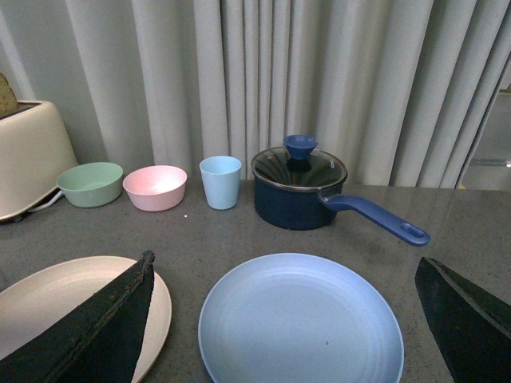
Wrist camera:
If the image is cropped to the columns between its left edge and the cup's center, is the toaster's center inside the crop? Yes.
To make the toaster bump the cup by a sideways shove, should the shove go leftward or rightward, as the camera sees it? Rightward.
